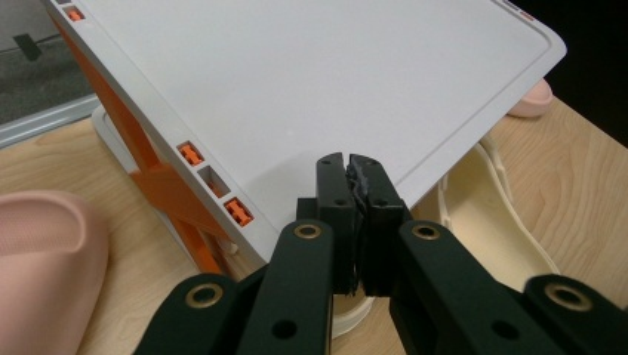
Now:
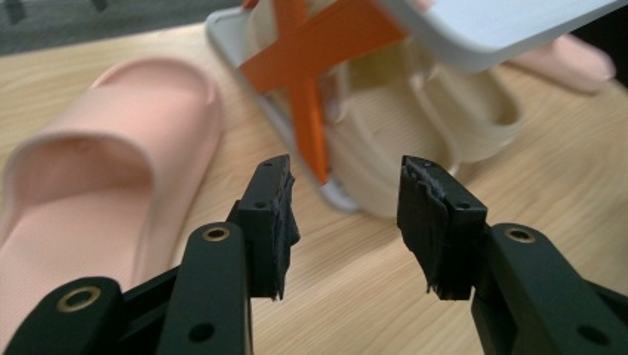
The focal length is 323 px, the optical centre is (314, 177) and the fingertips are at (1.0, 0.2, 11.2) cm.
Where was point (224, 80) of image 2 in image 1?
[117, 189]
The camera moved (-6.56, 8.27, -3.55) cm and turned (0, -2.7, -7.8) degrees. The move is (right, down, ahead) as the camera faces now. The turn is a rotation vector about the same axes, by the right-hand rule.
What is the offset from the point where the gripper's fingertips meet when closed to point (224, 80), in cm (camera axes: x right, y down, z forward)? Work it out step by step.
In image 1: (117, 189)
Lens distortion: small
Corrected for the turn = (117, 189) rotated by (0, 2.7, 7.8) degrees = (137, 164)
Disparity in x = 137 − 224 = -87 px
Pixels from centre = 137 − 314 = -177 px
Depth = (focal length × move right − pixels from centre × move ahead) ÷ disparity = (323 × (-6.56) − (-177) × (-3.55)) ÷ (-87) = (-2118.88 − 628.35) ÷ (-87) = -2747.23 ÷ (-87) = 31.6 cm
Right of the camera = (x − centre x) × depth ÷ focal length = (224 − 314) × 31.6 ÷ 323 = -8.8 cm
Down from the camera = (y − centre y) × depth ÷ focal length = (80 − 177) × 31.6 ÷ 323 = -9.5 cm
Offset = (right, down, depth) − fingertips = (-8.8, -9.5, 31.6) − (1.0, 0.2, 11.2) = (-9.8, -9.7, 20.4) cm
Between the fingers? no
